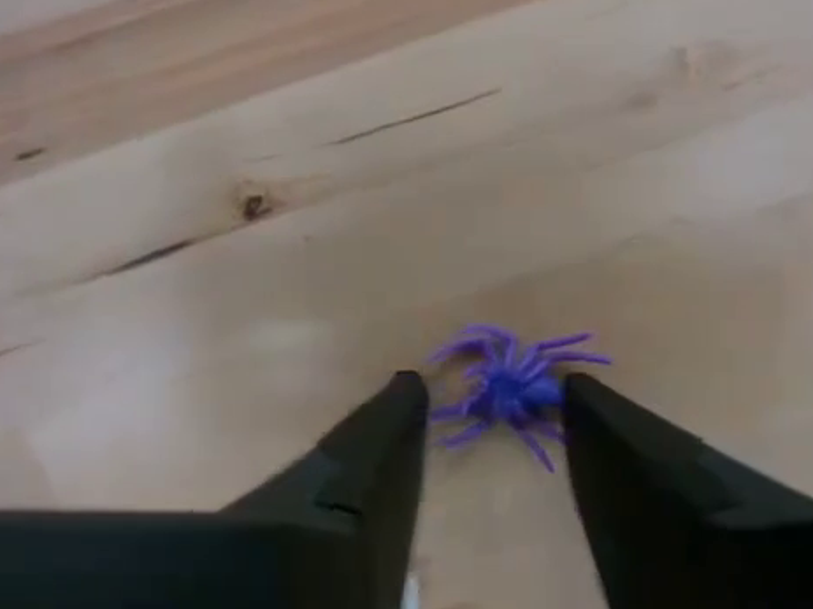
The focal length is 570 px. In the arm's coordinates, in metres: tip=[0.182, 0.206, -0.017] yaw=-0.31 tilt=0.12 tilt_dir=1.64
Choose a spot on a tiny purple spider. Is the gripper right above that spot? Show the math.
Tiny purple spider: pixel (515, 385)
Spot straight below the gripper: (502, 401)
Offset right in the image: about 0.001 m
Offset up in the image: about 0.006 m
Image right, in the arm's axes = (cos(yaw), sin(yaw)) = (cos(-0.31), sin(-0.31)) = (0.952, -0.305)
Image up, in the arm's axes = (-sin(yaw), cos(yaw)) = (0.305, 0.952)
Move = offset right * image right + offset up * image up = 0.001 * (0.952, -0.305) + 0.006 * (0.305, 0.952) = (0.003, 0.005) m
New position = tip + move = (0.182, 0.206) + (0.003, 0.005) = (0.185, 0.211) m
Length of the move = sqrt(0.003^2 + 0.005^2) = 0.006 m
Lined up (within 0.02 m)? 0.006 < 0.02, so yes
